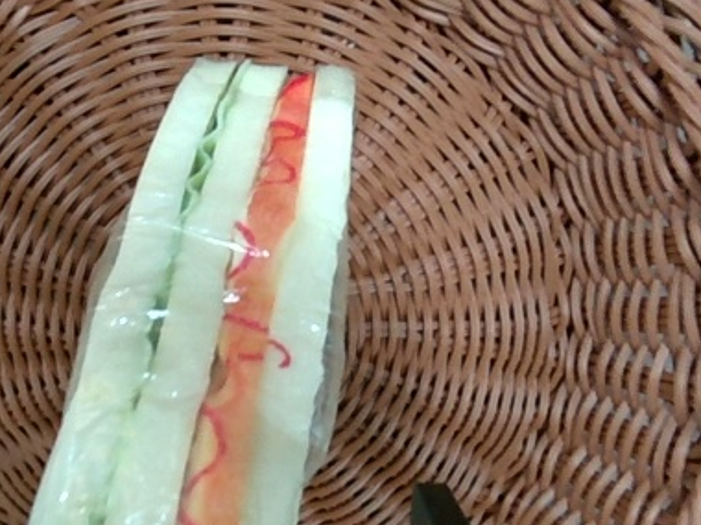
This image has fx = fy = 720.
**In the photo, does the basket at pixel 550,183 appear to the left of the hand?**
no

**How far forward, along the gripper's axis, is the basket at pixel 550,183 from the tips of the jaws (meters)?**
That'd be 0.069 meters.

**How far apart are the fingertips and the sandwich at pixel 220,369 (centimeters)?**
Distance is 3.6 centimeters.

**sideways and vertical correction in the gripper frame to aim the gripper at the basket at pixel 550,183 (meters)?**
It's 0.103 meters right and 0.067 meters up in the gripper's frame.

